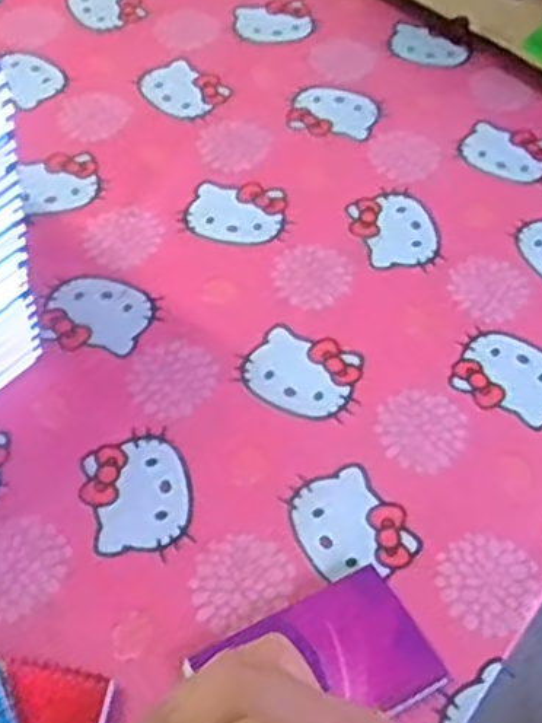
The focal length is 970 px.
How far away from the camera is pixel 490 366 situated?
2.400 ft

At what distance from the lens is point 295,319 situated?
29.10 inches

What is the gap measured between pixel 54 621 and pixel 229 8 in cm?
65.3

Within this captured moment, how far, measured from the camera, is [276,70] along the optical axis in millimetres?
927

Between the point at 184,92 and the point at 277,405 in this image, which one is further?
the point at 184,92

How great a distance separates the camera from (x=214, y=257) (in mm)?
770

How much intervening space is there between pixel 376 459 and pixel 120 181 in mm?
331

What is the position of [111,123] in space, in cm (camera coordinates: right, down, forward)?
(-14.4, -21.5, 85.8)

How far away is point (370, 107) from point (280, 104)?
8.4cm

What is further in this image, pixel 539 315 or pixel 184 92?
pixel 184 92

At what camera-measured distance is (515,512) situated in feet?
2.161

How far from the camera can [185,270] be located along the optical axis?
29.79 inches

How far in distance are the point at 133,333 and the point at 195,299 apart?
57mm

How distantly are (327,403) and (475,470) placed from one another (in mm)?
111

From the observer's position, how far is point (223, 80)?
909mm

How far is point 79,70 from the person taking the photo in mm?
898

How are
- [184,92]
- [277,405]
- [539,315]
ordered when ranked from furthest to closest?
[184,92] > [539,315] > [277,405]

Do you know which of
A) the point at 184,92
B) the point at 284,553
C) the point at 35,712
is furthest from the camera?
the point at 184,92

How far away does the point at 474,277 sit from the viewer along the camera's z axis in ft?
2.585

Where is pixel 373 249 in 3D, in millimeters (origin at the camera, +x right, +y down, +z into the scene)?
(83, -92, 794)

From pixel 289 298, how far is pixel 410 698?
308 millimetres

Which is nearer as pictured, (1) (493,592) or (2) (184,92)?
(1) (493,592)

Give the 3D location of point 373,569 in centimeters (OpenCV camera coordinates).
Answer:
(6.4, 13.0, 62.0)
